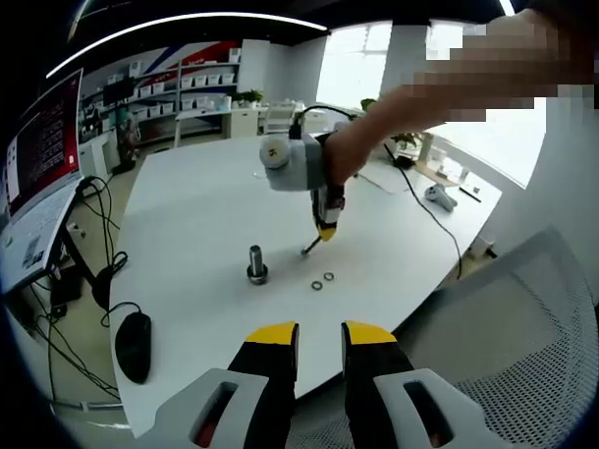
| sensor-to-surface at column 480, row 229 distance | 56.4 centimetres |
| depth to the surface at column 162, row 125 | 431.5 centimetres |
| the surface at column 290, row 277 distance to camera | 35.3 centimetres |
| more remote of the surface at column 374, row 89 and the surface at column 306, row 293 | the surface at column 374, row 89 |
